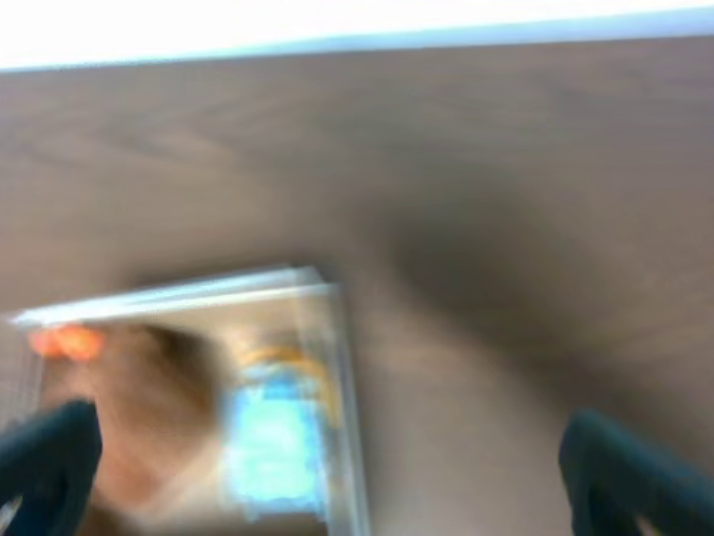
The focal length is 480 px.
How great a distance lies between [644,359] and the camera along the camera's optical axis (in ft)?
1.241

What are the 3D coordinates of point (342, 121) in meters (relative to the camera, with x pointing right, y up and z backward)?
(-0.014, 0.139, -0.458)

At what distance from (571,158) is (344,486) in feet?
1.106

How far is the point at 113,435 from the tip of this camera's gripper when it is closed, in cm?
22.1

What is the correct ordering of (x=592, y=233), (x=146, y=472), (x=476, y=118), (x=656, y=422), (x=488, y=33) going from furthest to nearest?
1. (x=488, y=33)
2. (x=476, y=118)
3. (x=592, y=233)
4. (x=656, y=422)
5. (x=146, y=472)

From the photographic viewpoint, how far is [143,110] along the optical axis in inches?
18.31

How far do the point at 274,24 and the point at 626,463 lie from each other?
47.7 cm

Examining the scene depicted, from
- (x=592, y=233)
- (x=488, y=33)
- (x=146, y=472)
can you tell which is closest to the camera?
(x=146, y=472)

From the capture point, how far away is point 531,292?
0.398 metres

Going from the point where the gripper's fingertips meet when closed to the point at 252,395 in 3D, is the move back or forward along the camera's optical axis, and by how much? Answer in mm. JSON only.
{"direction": "forward", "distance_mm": 193}

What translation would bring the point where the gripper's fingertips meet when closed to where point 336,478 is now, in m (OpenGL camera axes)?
(-0.008, -0.116, -0.249)

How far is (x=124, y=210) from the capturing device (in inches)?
16.77

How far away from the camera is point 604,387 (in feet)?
1.216

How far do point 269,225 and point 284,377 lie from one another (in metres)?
0.161

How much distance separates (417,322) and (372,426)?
8.8 centimetres

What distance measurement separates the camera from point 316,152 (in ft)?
1.463

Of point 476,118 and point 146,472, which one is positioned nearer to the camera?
point 146,472

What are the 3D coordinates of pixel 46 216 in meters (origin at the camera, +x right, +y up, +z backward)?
(-0.286, 0.047, -0.424)

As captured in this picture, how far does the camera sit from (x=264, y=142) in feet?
1.478

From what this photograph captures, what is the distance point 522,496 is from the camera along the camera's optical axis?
0.344 meters

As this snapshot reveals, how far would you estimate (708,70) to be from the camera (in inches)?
18.76

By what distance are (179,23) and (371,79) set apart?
7.50 inches

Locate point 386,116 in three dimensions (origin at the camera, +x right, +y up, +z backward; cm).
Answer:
(2.7, 14.3, -46.0)

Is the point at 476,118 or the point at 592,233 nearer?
the point at 592,233

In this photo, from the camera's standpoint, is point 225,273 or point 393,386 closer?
point 393,386

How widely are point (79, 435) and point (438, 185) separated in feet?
1.251

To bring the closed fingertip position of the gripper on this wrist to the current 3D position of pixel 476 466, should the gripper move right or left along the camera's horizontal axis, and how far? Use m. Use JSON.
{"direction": "right", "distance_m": 0.092}
